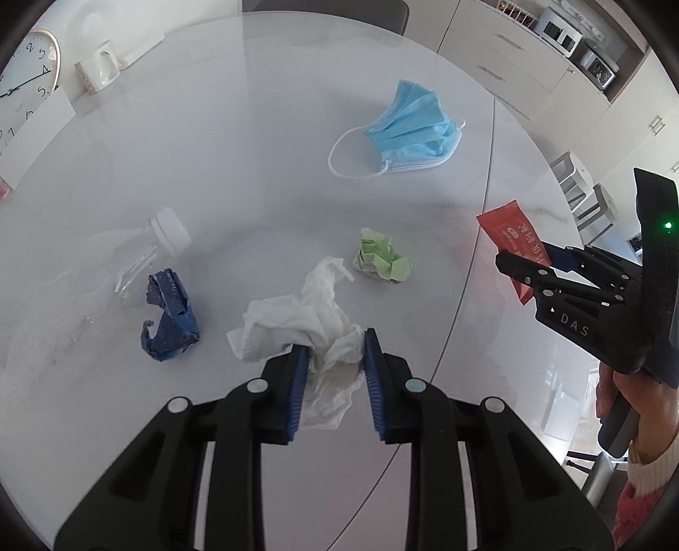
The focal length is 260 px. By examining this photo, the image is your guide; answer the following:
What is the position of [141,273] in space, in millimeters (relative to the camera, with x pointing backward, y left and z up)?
(-133, 122, 1)

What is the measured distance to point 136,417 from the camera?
132mm

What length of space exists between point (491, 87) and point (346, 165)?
186.8cm

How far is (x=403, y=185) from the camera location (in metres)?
0.23

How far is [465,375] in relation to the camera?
0.586ft

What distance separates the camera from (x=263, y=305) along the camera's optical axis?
116mm

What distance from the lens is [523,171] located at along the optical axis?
0.926 feet

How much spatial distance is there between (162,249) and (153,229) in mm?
16

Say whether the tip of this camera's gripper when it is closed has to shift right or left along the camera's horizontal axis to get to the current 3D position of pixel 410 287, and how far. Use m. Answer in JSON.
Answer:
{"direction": "right", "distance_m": 0.058}

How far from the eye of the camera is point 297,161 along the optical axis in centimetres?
22.2

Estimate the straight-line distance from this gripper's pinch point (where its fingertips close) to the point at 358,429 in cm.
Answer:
7.7

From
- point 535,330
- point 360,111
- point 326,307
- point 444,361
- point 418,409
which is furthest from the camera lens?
point 360,111

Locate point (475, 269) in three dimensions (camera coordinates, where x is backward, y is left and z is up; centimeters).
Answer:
(-21.1, -12.7, 0.5)

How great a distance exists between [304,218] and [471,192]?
18.0 cm

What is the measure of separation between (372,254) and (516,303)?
0.524 feet

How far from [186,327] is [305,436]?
0.11 metres

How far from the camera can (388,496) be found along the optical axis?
0.460 ft

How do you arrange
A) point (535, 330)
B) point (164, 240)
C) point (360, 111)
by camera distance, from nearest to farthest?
point (164, 240) < point (535, 330) < point (360, 111)

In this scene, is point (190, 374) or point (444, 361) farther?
point (444, 361)

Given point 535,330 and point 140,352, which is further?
point 535,330

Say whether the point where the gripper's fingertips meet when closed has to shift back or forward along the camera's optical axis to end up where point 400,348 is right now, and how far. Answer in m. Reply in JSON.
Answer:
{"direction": "forward", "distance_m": 0.049}

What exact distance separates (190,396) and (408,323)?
0.17 metres

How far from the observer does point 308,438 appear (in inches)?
5.93

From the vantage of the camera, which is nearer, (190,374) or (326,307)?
(326,307)

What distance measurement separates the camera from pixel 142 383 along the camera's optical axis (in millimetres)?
143

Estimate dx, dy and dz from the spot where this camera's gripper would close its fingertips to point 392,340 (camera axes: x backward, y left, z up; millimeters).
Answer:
(-50, -42, -11)

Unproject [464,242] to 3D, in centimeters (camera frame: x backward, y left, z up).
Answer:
(-21.9, -12.0, 3.1)
